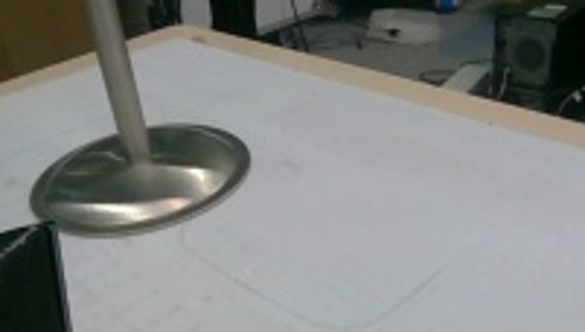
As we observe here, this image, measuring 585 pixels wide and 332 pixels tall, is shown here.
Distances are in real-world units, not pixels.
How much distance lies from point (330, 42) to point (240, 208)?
242.8cm

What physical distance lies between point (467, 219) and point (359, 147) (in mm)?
111

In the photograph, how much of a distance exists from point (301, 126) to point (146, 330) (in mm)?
225

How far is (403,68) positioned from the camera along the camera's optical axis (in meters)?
2.396

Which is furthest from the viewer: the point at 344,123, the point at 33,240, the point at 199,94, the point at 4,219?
the point at 199,94

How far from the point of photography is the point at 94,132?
19.97 inches

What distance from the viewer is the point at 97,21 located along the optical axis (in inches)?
14.89

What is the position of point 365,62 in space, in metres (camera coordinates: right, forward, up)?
(0.281, 2.474, 0.393)

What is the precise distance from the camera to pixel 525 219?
1.128 feet

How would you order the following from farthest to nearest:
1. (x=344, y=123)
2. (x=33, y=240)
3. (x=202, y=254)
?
1. (x=344, y=123)
2. (x=202, y=254)
3. (x=33, y=240)

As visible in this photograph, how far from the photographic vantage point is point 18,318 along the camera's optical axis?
0.255ft

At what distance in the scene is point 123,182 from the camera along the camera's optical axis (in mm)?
416

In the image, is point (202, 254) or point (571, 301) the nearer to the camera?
point (571, 301)

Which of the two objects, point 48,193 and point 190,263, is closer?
point 190,263

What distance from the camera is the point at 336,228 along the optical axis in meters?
0.355

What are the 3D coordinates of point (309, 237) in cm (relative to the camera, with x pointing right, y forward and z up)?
(1.0, 35.0, -4.0)

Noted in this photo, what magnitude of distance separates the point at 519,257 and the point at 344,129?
184 mm

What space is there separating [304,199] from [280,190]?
0.064ft

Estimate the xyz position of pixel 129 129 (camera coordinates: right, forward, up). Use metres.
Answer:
(-0.105, 0.414, 0.023)

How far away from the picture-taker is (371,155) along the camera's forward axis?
42.5 centimetres

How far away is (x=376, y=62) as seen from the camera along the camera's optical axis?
8.080 ft

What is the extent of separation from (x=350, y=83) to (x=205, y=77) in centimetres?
13.9

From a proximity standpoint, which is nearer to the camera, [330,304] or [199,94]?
[330,304]
